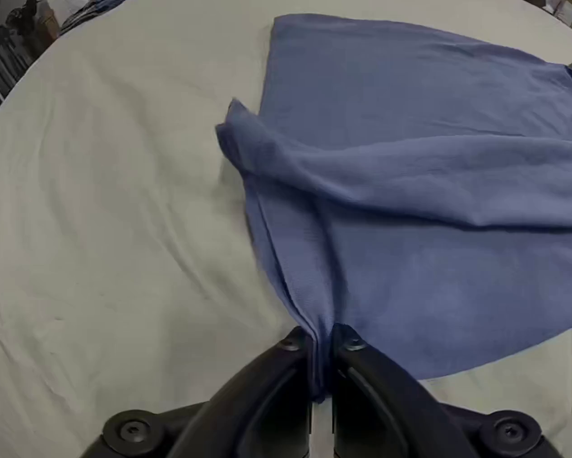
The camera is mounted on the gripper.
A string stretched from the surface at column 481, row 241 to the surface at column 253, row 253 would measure 150 mm.
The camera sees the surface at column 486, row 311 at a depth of 128 mm.
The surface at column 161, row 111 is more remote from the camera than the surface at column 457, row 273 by 41 mm.
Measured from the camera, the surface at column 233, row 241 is 134 mm away.
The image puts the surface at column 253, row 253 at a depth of 131 mm.
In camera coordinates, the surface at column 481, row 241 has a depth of 143 mm.
